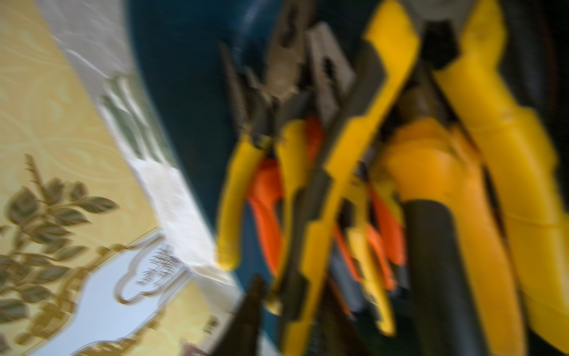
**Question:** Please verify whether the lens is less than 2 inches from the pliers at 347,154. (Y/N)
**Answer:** N.

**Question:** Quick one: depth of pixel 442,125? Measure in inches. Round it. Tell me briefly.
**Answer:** Roughly 3 inches.

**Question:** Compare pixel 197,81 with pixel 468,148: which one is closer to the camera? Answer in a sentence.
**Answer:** Pixel 468,148 is the nearer one.

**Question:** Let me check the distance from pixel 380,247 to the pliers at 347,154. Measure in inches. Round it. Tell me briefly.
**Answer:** Best guess: 3 inches.

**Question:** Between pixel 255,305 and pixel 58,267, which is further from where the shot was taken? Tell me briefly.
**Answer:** Pixel 58,267.

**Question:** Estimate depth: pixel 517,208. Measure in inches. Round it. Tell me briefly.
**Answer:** About 3 inches.

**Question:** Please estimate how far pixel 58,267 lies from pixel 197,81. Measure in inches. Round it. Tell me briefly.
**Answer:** Close to 15 inches.

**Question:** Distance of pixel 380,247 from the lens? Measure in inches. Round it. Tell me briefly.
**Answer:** Estimated at 5 inches.

